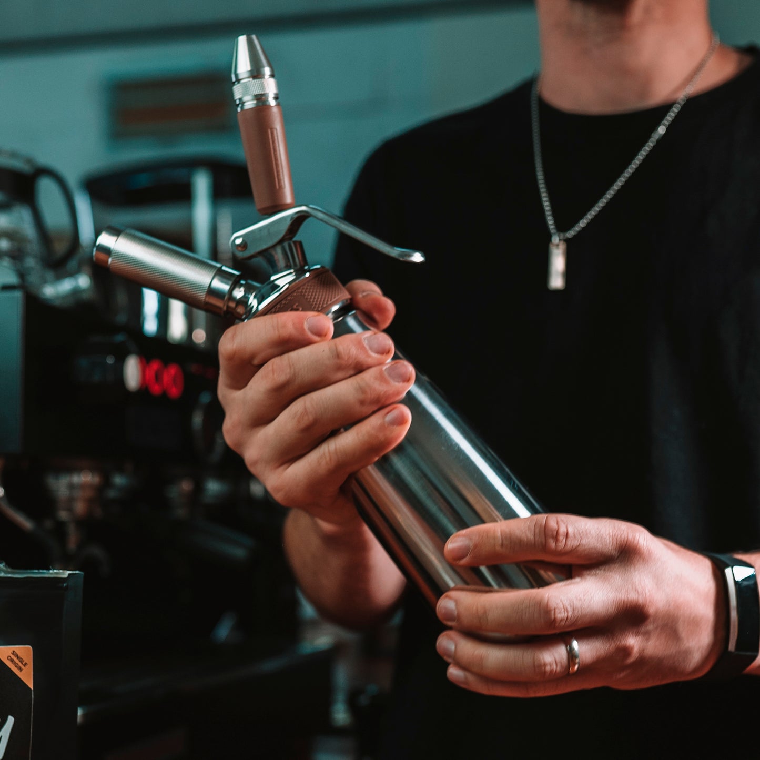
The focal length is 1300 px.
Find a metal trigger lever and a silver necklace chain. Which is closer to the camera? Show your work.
Metal trigger lever: at (294, 223), depth ≈ 66.4 cm
Silver necklace chain: at (628, 169), depth ≈ 92.8 cm
Depths: 66.4 < 92.8
Answer: metal trigger lever
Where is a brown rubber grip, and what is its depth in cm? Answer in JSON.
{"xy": [266, 158], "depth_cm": 67.2}
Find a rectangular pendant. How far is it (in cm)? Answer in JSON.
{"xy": [557, 264], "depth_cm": 91.6}
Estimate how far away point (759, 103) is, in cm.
90.0
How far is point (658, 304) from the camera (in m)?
0.886
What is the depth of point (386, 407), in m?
0.657
